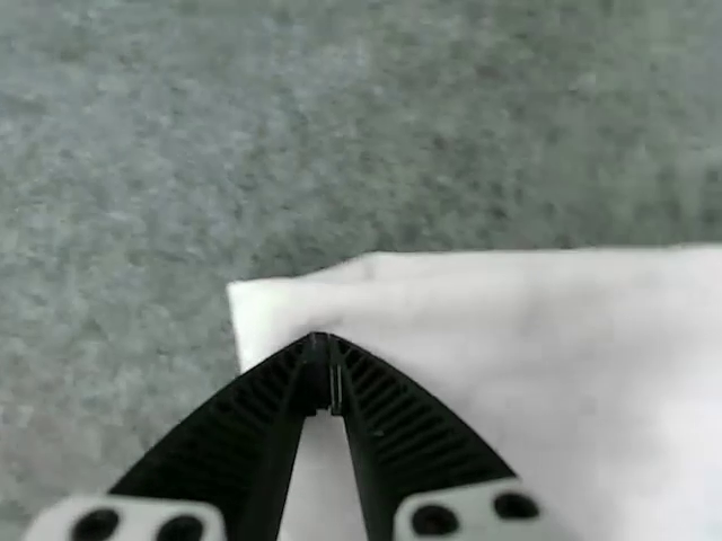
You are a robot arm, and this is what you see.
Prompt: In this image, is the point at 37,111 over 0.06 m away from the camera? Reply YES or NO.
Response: YES.

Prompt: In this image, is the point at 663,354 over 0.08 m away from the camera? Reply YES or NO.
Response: YES.

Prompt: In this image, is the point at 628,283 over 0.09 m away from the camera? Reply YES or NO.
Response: YES.

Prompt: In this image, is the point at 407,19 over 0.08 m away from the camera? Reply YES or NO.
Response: YES.

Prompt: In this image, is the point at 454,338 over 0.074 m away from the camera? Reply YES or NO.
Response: YES.

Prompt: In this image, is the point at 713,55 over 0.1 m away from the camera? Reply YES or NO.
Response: YES.

